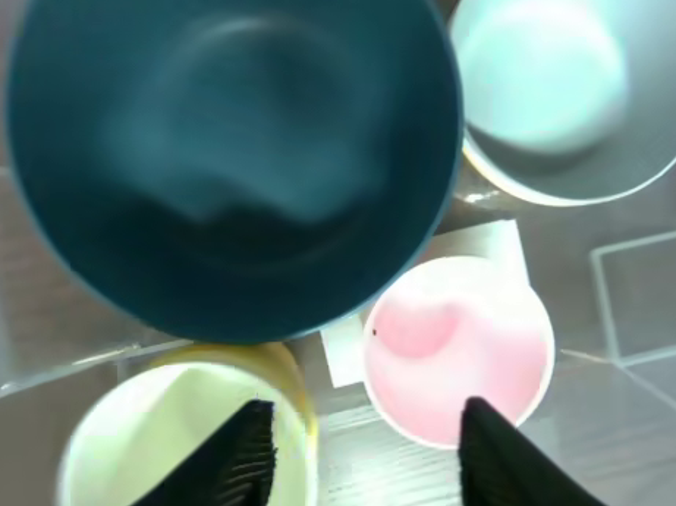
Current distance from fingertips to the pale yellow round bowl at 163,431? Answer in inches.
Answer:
around 5.4 inches
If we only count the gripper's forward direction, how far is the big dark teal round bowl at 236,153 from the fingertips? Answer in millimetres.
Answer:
around 161 millimetres
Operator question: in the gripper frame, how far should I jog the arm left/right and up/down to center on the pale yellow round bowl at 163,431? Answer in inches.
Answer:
3.1 inches to the left, then 3.2 inches down
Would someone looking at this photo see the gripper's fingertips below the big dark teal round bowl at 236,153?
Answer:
yes
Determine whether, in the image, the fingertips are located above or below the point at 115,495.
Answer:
above
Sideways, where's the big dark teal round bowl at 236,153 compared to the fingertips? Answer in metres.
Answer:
0.058 metres to the left
